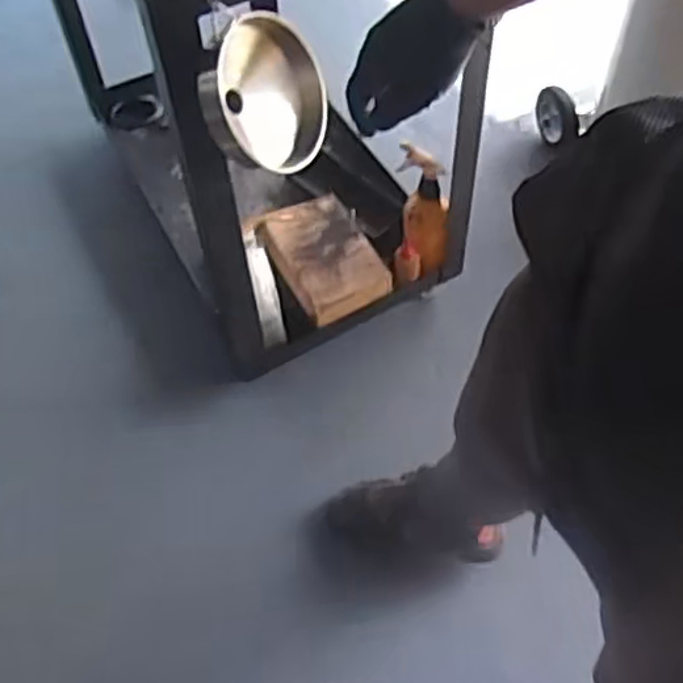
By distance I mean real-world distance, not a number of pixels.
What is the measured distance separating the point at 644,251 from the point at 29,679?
116.5 cm

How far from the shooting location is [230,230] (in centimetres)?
113.4

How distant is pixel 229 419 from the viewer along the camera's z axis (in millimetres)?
1604

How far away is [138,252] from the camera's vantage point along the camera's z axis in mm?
1623

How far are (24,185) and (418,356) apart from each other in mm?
822

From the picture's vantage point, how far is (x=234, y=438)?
159.3cm

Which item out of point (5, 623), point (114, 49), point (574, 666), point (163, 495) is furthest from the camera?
point (114, 49)

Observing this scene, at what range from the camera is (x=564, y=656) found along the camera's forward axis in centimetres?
122.4

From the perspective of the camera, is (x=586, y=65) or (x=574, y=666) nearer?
(x=574, y=666)

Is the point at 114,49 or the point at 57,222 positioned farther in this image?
the point at 114,49

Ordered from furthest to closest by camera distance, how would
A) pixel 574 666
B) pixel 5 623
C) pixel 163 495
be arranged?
pixel 163 495 > pixel 5 623 > pixel 574 666

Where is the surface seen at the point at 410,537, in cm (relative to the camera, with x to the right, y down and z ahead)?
(10.8, 29.2, 127.8)

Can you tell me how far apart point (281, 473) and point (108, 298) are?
18.24 inches

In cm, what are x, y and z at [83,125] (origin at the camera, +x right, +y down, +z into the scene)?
(-54.4, -46.3, 174.6)

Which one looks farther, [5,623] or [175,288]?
[175,288]

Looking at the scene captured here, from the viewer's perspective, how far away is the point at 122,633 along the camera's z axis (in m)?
1.359

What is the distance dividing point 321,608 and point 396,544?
152 mm

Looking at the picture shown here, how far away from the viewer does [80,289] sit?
1.582 m

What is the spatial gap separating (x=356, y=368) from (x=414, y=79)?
1.068m

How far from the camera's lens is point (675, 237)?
0.499 m

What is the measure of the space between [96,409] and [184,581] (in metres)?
0.352

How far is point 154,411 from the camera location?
5.160 feet

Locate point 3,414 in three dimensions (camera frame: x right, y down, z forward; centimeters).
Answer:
(-57.7, 11.7, 149.8)
